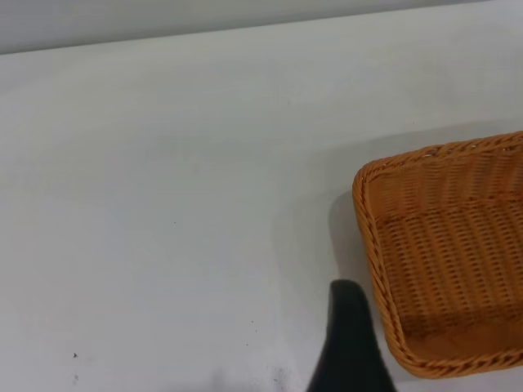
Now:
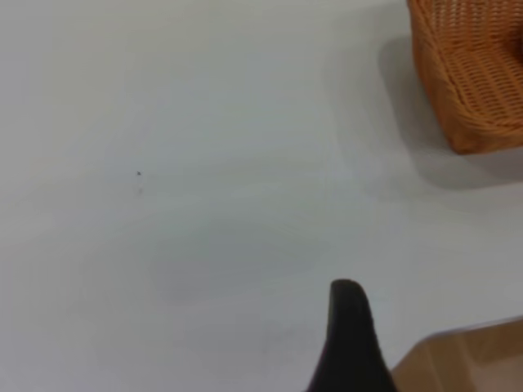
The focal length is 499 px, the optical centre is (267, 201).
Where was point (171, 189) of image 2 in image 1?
[107, 377]
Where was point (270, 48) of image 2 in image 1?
[220, 201]
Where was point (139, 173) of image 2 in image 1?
[75, 355]
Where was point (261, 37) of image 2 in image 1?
[212, 187]
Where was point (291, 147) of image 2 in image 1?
[233, 326]
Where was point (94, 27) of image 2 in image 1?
[36, 168]
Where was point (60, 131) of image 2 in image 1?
out of view
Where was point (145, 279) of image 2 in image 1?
out of view
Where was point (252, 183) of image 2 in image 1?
[191, 370]
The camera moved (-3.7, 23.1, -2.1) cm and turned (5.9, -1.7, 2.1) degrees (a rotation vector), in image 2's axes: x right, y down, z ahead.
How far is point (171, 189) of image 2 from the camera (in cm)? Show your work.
Match in image 1: (107, 377)
Lens distortion: small
Without the rotation = (107, 377) rotated by (-5.9, 1.7, -2.1) degrees = (124, 441)
Disparity in y = 441 - 189 = 252 px
Pixels from centre = 441 - 201 = 240 px
Depth = (focal length · move down - pixels from centre · move ahead) / disparity = (499 · 23.1 - 240 · (-2.1)) / 252 = (11526.9 - (-504)) / 252 = 12030.9 / 252 = 47.7 cm
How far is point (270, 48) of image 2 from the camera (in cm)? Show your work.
Match in image 1: (220, 201)
Lens distortion: small
Without the rotation = (220, 201) rotated by (-5.9, 1.7, -2.1) degrees = (236, 254)
Disparity in y = 254 - 48 = 206 px
Pixels from centre = 254 - 201 = 53 px
Depth = (focal length · move down - pixels from centre · move ahead) / disparity = (499 · 23.1 - 53 · (-2.1)) / 206 = (11526.9 - (-111.3)) / 206 = 11638.2 / 206 = 56.5 cm
